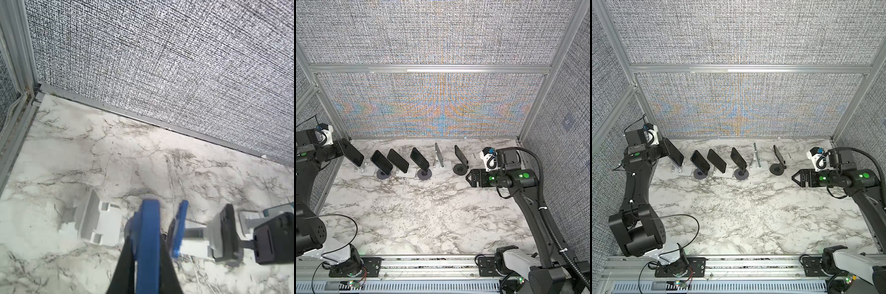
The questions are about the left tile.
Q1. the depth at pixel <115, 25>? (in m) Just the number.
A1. 0.331

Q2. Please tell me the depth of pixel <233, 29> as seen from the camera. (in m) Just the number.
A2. 0.336

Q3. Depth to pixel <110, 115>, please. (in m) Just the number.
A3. 0.444

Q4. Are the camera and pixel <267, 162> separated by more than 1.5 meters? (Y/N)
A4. N

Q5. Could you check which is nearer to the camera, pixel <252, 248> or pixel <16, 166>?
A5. pixel <16, 166>

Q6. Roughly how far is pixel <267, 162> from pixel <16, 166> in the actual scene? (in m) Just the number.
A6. 0.775

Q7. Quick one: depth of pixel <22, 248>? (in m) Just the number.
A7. 0.260

